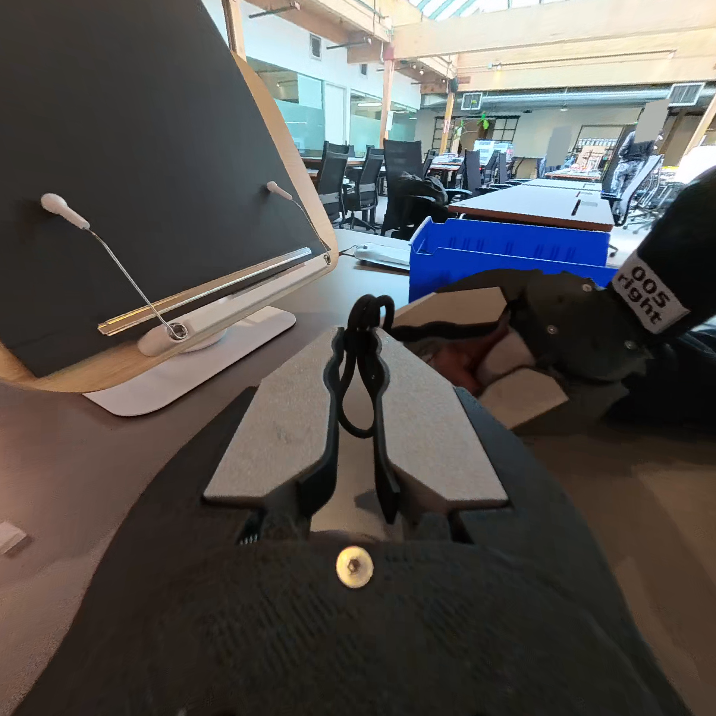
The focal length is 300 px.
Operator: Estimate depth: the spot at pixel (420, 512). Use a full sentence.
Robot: The camera's distance to the spot at pixel (420, 512) comes out to 68 millimeters.
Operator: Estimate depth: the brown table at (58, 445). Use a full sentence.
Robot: The camera's distance to the brown table at (58, 445) comes out to 225 millimeters.
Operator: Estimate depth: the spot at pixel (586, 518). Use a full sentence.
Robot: The camera's distance to the spot at pixel (586, 518) comes out to 196 millimeters.
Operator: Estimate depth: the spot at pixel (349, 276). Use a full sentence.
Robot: The camera's distance to the spot at pixel (349, 276) comes out to 558 millimeters.
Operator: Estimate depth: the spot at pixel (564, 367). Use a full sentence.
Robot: The camera's distance to the spot at pixel (564, 367) comes out to 162 millimeters.
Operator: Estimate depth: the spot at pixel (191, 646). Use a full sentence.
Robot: The camera's distance to the spot at pixel (191, 646) comes out to 42 millimeters.
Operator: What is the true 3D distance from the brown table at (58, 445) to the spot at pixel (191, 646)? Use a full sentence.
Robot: The brown table at (58, 445) and the spot at pixel (191, 646) are 274 millimeters apart.
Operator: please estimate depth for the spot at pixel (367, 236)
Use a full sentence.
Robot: In this image, the depth of the spot at pixel (367, 236) is roughly 834 millimeters.
